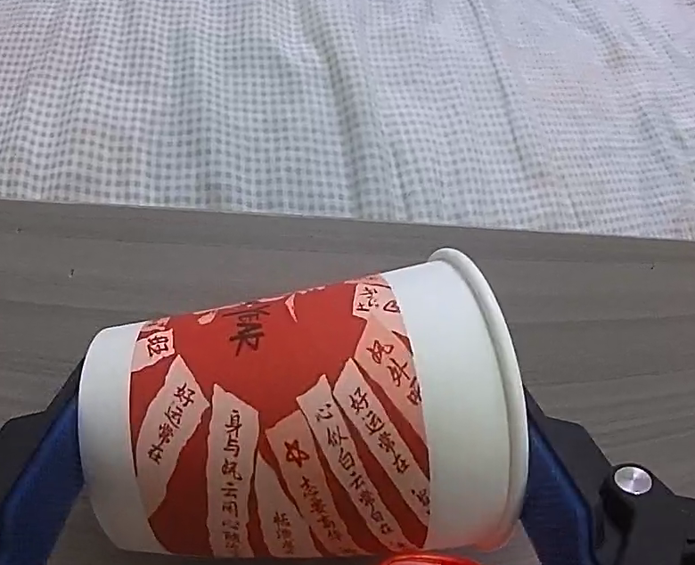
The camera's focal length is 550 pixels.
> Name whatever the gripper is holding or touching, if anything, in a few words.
A red and white paper cup.
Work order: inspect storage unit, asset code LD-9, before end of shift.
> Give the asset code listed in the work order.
The asset code is LD-9.
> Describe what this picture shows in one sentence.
A gripper with blue and black jaws holds a red and white paper cup with Chinese writing on its side, with a grey wood-grain surface and a checked cloth behind it.
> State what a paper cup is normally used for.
It is normally used for holding drinks.
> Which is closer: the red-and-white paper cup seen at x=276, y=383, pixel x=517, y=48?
red-and-white paper cup seen at x=276, y=383
